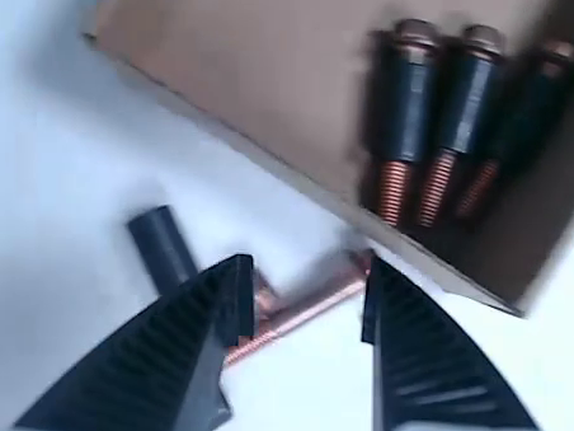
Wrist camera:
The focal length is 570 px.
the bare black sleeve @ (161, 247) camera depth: 199 millimetres.
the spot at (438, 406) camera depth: 88 millimetres.
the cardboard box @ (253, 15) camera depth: 215 millimetres.
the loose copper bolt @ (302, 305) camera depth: 211 millimetres.
